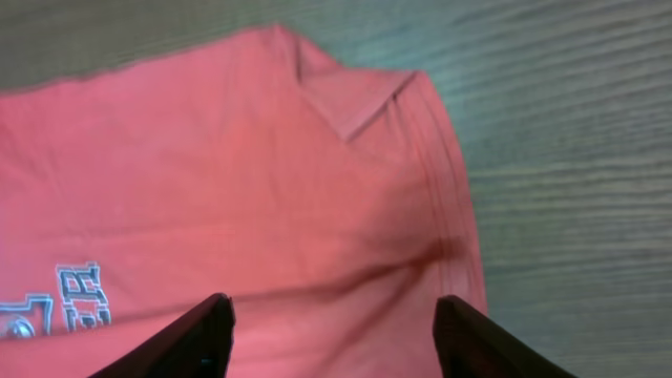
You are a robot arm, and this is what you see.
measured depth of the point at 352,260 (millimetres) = 273
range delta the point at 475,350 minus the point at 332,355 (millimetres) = -209
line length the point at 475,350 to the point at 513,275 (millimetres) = 212
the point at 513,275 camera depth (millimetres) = 251
